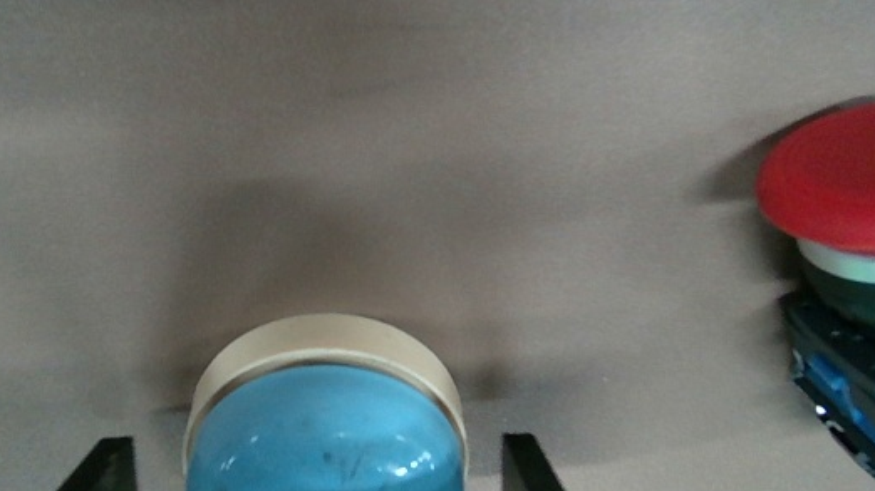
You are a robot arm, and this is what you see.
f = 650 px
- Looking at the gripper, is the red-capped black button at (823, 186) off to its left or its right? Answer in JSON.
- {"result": "right"}
